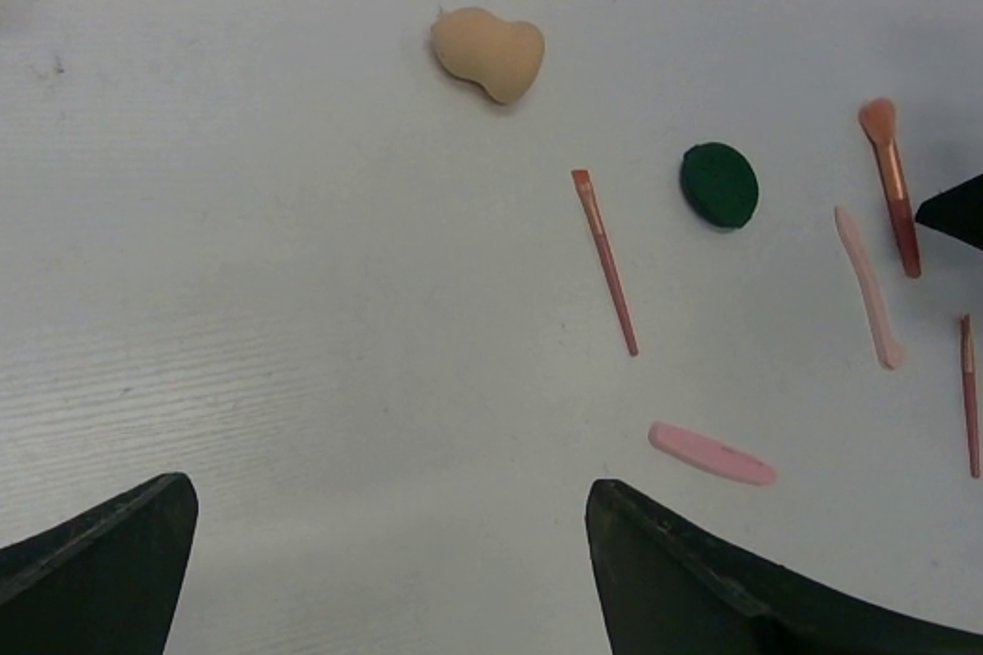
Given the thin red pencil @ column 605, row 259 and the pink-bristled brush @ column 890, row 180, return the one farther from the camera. The pink-bristled brush.
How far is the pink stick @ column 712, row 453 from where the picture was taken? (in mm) 390 mm.
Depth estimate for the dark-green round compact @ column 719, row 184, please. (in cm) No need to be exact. 41 cm.
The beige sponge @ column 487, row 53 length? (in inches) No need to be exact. 2 in.
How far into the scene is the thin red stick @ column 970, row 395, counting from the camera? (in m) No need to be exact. 0.46 m.
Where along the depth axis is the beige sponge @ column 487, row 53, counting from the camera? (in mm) 351 mm.
